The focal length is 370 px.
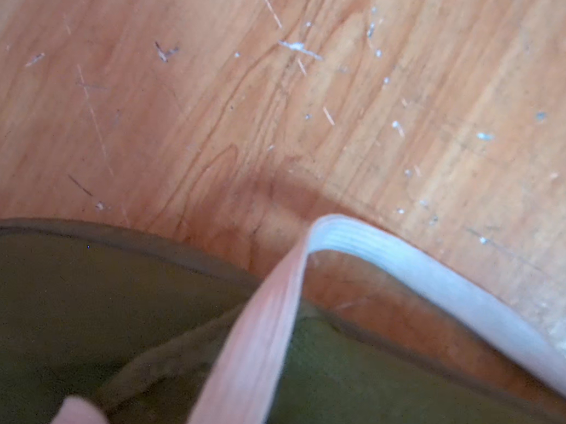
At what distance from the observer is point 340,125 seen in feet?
0.35

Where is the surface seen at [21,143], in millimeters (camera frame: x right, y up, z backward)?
(-92, 23, -125)

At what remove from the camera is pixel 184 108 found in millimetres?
114

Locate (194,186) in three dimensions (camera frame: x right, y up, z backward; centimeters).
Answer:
(-2.8, 0.8, -11.4)

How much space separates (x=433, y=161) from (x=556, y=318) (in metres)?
0.05

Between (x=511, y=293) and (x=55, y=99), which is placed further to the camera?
(x=55, y=99)

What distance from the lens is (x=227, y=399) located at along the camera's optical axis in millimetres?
72

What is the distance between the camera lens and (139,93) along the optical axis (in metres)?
0.12

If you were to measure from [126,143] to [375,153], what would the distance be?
0.08 m

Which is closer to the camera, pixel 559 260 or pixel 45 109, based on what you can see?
pixel 559 260

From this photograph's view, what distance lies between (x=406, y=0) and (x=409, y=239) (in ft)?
0.20

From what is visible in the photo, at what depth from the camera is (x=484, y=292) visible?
0.10 meters

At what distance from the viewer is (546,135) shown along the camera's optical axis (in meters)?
0.10

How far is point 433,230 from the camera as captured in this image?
103 mm

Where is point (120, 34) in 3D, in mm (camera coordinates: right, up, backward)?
(-53, 55, -117)

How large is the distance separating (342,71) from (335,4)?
18mm

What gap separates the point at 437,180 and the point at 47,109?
128 millimetres

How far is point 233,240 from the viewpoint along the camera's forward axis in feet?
0.37

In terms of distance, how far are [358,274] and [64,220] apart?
9.1 centimetres

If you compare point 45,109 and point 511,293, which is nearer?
point 511,293

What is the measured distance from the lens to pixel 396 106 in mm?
103
